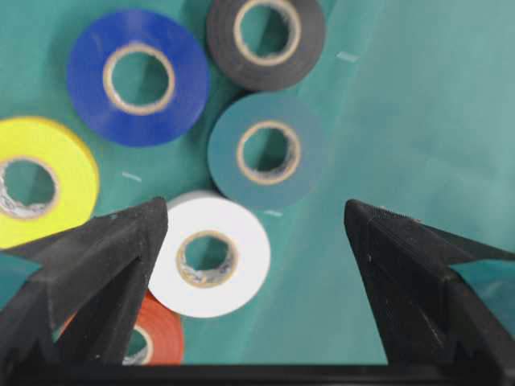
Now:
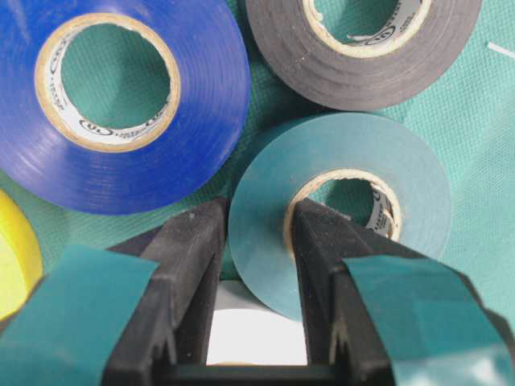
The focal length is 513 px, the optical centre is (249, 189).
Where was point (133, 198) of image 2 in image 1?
[151, 138]
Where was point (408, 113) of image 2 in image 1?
[299, 91]
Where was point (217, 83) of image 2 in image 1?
[194, 77]
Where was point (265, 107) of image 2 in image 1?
[221, 92]
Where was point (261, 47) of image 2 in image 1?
[215, 58]
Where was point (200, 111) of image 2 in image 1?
[186, 91]
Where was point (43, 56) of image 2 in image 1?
[107, 65]
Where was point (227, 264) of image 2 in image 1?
[203, 183]
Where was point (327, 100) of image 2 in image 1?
[254, 87]
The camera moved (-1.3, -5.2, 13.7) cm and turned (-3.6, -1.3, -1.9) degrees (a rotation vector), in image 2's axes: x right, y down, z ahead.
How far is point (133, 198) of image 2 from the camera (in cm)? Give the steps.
Same point in image 1: (151, 138)
Lens distortion: small
Without the rotation = (151, 138) rotated by (3.6, 1.3, 1.9) degrees = (165, 102)
Parallax in y = 102 - 198 = -96 px
Pixels from centre = 102 - 189 = -87 px
Depth = (focal length × move down - pixels from centre × move ahead) / parallax = (513 × (-5.2) - (-87) × 13.7) / (-96) = (-2667.6 - (-1191.9)) / (-96) = -1475.7 / (-96) = 15.4 cm
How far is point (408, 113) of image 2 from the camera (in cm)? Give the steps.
Same point in image 1: (299, 91)
Lens distortion: small
Without the rotation = (299, 91) rotated by (3.6, 1.3, 1.9) degrees = (315, 59)
Parallax in x = 315 - 408 = -93 px
Pixels from centre = 315 - 249 = 66 px
Depth = (focal length × move right - pixels from centre × move ahead) / parallax = (513 × (-1.3) - 66 × 13.7) / (-93) = (-666.9 - 904.2) / (-93) = -1571.1 / (-93) = 16.9 cm
